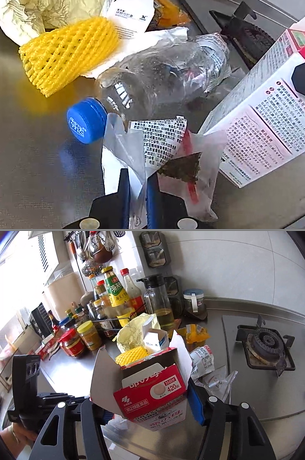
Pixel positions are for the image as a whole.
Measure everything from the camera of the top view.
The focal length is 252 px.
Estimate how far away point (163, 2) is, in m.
0.341
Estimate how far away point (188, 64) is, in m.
0.254
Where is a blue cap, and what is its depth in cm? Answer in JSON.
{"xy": [85, 125], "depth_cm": 17.0}
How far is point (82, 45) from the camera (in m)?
0.209
